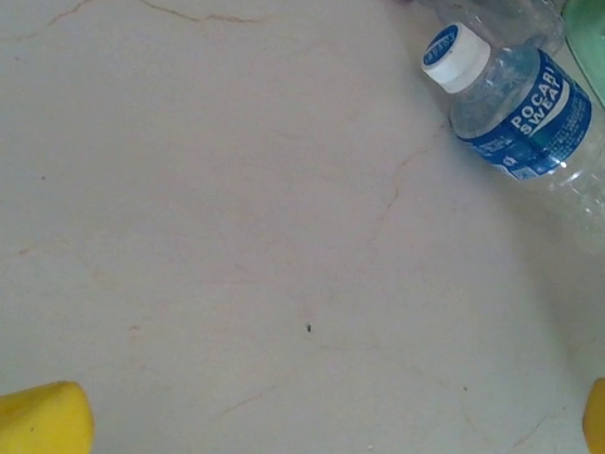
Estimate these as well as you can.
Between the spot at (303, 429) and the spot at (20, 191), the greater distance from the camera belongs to the spot at (303, 429).
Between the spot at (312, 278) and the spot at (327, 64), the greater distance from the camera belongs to the spot at (327, 64).
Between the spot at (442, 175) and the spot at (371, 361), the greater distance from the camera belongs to the spot at (442, 175).
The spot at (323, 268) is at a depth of 9 in.
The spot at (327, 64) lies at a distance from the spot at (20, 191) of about 6 in.
